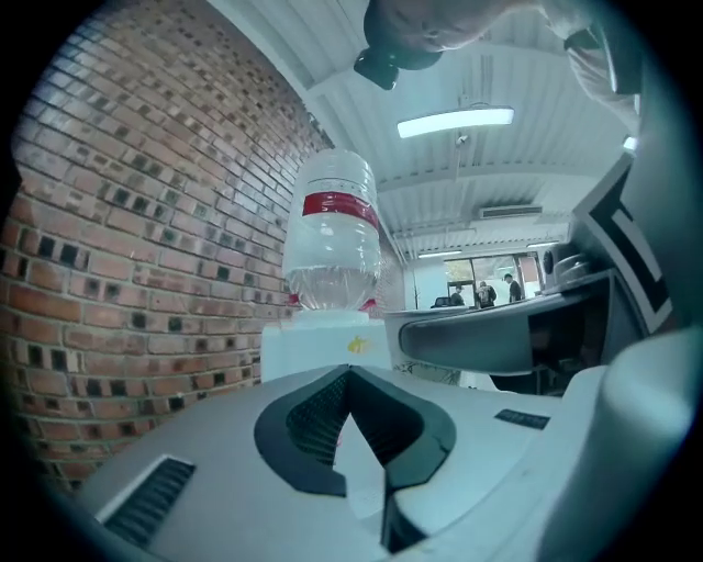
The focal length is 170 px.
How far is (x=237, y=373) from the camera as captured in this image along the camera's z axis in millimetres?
473

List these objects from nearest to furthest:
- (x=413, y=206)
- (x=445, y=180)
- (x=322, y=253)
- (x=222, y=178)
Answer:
(x=322, y=253), (x=222, y=178), (x=445, y=180), (x=413, y=206)

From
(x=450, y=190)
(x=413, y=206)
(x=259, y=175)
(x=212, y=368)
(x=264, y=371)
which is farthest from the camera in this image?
(x=413, y=206)

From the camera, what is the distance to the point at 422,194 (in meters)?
2.594

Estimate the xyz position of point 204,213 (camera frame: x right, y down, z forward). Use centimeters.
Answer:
(-48.4, -21.1, 42.1)

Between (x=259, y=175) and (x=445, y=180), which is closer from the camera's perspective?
(x=259, y=175)

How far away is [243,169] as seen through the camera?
1.789 ft

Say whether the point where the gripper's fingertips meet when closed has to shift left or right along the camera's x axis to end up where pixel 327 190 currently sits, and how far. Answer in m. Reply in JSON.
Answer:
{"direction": "left", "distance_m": 0.059}

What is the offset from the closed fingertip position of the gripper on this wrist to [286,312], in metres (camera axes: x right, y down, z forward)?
(-0.315, 0.112, 0.627)

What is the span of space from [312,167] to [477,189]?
3208mm

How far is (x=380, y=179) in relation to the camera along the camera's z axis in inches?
92.25

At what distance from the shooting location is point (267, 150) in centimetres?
65.6

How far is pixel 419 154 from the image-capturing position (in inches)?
72.10

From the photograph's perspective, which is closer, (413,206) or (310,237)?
(310,237)

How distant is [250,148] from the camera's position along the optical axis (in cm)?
56.7

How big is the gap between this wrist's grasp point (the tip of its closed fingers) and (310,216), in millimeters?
292

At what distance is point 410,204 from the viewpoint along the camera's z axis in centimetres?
287.5

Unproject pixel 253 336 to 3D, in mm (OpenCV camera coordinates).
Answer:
(-378, 229, 563)

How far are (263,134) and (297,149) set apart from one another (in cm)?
28.0

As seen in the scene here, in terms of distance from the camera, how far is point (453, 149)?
1.663 metres

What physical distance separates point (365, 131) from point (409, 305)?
3.919m

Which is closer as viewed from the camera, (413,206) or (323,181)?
(323,181)

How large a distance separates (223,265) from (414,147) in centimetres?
241.2

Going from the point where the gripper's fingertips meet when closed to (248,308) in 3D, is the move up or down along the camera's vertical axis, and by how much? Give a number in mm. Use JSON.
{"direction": "down", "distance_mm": 67}

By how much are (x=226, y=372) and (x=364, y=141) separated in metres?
2.442

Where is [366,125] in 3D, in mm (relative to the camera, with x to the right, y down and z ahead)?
(168, -1733, 1494)

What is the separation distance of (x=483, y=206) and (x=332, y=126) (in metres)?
3.110
